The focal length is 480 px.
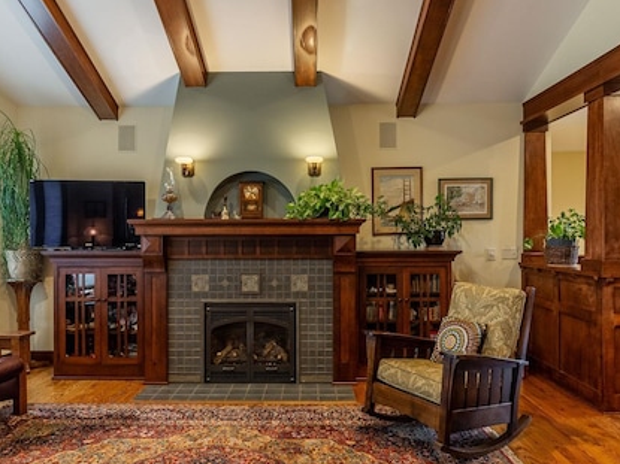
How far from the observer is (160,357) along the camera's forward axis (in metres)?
4.28

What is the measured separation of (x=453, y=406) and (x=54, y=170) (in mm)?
4534

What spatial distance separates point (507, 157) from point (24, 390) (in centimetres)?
494

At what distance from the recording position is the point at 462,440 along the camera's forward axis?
3176mm

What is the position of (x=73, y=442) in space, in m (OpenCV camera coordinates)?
(-1.52, 1.36, 3.05)

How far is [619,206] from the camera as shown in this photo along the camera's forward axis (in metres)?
3.82

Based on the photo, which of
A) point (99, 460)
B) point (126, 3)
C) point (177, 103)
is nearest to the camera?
point (99, 460)

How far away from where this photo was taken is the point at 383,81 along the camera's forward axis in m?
4.83

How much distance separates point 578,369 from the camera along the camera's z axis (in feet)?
13.5

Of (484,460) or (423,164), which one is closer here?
(484,460)

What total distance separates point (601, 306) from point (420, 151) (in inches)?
88.7

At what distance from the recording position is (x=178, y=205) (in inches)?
186

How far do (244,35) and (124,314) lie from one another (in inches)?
111

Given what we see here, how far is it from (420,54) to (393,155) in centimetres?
117

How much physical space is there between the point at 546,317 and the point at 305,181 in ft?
8.60

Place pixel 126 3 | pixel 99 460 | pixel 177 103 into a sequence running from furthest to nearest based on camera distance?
pixel 177 103
pixel 126 3
pixel 99 460

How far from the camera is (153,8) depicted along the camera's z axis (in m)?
3.95

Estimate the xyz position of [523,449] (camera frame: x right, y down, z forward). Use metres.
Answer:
(1.33, 1.36, 3.07)

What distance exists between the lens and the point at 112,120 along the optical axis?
16.8 ft

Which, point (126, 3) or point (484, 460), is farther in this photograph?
point (126, 3)

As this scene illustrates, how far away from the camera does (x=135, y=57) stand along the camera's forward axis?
447 centimetres

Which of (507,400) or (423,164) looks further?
(423,164)

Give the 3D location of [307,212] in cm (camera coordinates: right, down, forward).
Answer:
(-3, -17, 435)
